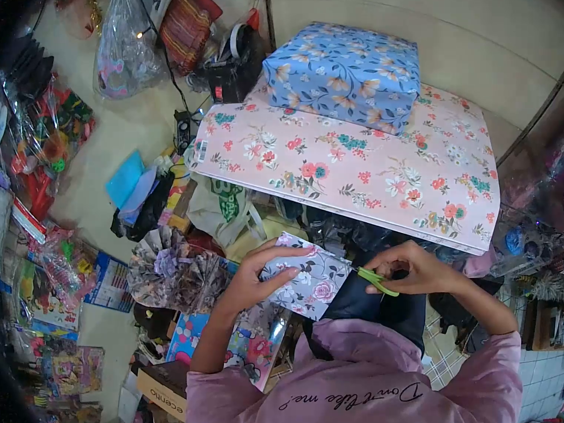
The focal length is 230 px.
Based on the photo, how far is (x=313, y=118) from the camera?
0.319 meters

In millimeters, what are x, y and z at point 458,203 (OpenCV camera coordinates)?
(244, -11, 246)

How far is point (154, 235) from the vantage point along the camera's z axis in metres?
0.475

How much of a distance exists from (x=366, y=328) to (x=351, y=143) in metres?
0.405

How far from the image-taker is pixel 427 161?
0.265 meters

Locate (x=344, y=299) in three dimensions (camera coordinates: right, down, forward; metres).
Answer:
(0.146, 0.215, 0.510)

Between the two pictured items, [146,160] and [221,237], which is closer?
[221,237]

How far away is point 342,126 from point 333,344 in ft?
1.360

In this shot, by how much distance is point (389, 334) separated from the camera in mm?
430

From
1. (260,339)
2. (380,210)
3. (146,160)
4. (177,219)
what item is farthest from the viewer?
(146,160)

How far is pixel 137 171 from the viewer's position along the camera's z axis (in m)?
0.824

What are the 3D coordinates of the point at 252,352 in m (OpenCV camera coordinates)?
(-0.105, 0.423, 0.593)

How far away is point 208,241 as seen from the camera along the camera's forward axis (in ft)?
3.073

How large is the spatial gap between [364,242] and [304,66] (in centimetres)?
46.1

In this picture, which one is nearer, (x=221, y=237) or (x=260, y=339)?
(x=260, y=339)

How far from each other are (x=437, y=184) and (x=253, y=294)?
294mm

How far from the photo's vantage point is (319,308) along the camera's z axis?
0.302 m

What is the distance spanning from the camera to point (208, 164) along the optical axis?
1.161 feet

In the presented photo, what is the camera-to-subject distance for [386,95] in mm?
232

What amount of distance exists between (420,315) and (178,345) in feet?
2.550

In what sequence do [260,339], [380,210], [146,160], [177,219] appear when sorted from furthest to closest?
[146,160]
[177,219]
[260,339]
[380,210]

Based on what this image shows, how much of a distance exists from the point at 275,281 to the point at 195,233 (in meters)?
0.722
